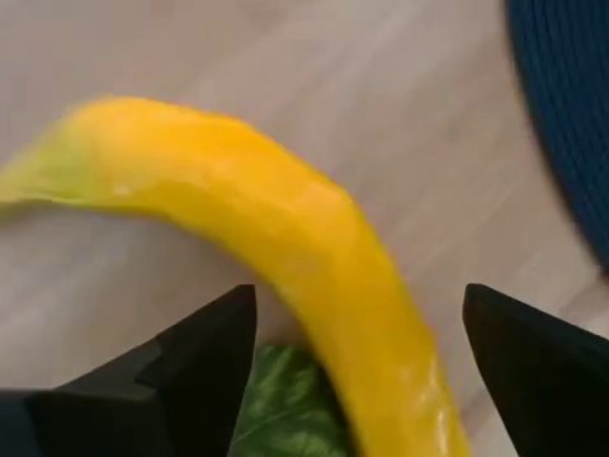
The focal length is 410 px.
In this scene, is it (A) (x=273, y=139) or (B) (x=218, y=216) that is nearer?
(B) (x=218, y=216)

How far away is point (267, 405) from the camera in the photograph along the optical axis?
0.111 metres

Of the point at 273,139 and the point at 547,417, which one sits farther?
the point at 273,139

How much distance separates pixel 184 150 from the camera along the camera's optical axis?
0.098 metres

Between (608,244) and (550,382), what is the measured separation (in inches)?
4.35

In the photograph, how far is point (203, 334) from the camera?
7.5 centimetres

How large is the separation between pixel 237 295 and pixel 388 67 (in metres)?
0.092

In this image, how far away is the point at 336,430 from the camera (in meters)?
0.114

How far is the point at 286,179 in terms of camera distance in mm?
101

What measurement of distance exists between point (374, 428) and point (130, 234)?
0.291 ft

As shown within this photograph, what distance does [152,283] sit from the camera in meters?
0.125

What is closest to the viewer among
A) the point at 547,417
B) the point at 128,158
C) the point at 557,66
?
the point at 547,417

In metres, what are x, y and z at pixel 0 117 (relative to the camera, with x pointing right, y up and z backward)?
(-0.085, 0.031, -0.117)

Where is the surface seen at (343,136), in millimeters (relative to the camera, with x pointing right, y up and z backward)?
(13, 30, -135)

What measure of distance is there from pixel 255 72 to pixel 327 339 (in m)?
0.084

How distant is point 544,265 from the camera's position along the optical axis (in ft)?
0.487

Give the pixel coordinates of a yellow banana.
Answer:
[289, 241]

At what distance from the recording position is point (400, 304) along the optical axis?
0.108m
